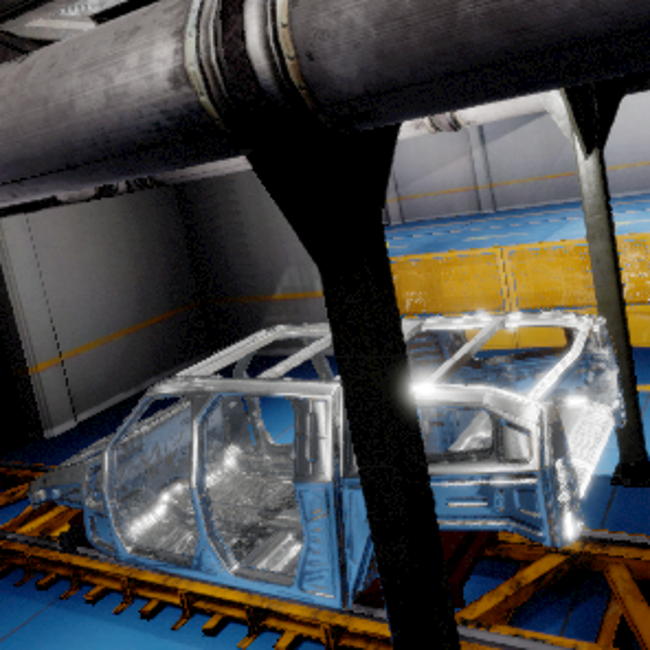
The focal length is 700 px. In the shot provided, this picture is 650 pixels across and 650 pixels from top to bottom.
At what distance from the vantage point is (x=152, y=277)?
12137 mm

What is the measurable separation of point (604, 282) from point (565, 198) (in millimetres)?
20902

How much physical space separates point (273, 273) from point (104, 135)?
32.5 ft

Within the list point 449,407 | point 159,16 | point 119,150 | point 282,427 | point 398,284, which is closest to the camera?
point 159,16

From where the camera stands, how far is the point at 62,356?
1068 centimetres

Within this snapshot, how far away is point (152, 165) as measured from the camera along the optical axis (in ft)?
7.04

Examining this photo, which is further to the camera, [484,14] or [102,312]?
[102,312]

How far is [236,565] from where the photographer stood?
4.97 meters

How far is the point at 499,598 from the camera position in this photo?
4.80 meters

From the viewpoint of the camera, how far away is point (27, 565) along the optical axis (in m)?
6.69

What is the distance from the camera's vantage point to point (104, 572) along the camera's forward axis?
6.34 meters

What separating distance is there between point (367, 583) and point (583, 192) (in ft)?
11.1

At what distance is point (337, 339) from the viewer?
2473 mm

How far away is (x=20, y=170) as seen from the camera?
7.69 feet

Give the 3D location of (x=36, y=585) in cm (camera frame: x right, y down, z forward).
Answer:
(-249, 219, 645)

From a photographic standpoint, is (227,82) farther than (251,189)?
No

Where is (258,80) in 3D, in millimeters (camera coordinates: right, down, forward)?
(-167, -620, 1697)

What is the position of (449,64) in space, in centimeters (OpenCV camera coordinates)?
(27, -58, 148)

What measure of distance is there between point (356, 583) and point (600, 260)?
3197 millimetres

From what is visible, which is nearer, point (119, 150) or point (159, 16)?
point (159, 16)

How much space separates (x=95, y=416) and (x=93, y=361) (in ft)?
2.74

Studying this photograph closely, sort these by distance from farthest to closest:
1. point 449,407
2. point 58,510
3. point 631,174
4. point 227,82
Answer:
1. point 631,174
2. point 58,510
3. point 449,407
4. point 227,82

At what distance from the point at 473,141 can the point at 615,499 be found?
22.0 metres
